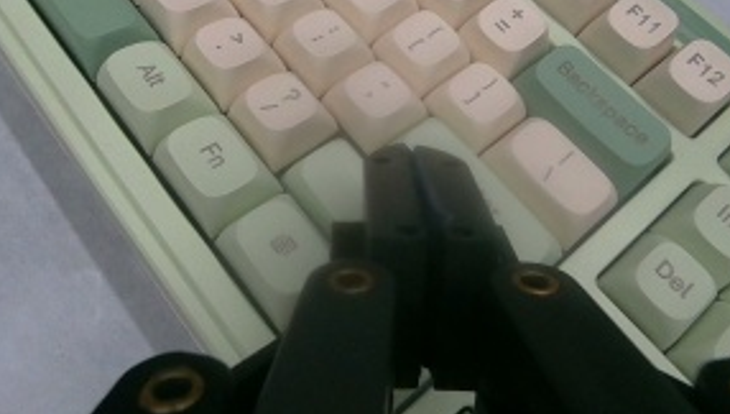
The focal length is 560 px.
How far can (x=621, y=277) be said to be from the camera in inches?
4.47

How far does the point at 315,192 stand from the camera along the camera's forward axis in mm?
110

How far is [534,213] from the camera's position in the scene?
0.384ft

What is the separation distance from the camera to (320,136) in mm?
116

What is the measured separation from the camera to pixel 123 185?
113 mm

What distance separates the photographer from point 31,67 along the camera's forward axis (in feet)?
0.401

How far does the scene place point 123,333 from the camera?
12.1cm

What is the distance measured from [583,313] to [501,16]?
8.7 cm

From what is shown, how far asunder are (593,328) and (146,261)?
0.275ft

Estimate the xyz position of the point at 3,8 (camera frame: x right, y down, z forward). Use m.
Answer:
(-0.084, -0.046, 0.126)

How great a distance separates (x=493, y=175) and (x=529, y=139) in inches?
0.48

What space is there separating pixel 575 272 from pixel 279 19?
0.282 ft

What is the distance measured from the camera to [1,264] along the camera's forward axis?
4.82 inches

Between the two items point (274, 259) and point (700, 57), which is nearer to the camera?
point (274, 259)

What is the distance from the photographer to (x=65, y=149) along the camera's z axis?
12.2 cm

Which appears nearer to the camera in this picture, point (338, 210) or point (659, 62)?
point (338, 210)

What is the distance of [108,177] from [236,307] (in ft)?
0.128

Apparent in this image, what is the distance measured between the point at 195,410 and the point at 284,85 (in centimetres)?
7.7

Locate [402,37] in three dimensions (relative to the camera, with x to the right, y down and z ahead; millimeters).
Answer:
(9, -40, 128)

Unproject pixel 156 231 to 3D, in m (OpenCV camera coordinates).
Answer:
(-0.041, 0.005, 0.110)

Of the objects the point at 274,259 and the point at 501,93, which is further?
the point at 501,93
